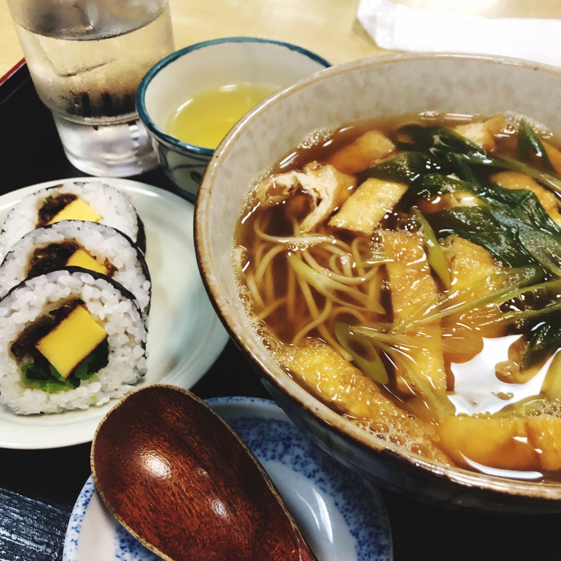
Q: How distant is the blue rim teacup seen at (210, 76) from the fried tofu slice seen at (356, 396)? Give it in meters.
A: 0.199
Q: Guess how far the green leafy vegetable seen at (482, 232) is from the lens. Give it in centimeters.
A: 26.2
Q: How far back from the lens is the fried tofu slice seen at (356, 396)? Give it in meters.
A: 0.227
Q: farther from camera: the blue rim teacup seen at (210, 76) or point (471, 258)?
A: blue rim teacup seen at (210, 76)
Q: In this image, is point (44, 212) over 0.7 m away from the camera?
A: Nope.
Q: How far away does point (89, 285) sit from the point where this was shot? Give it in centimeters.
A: 29.6
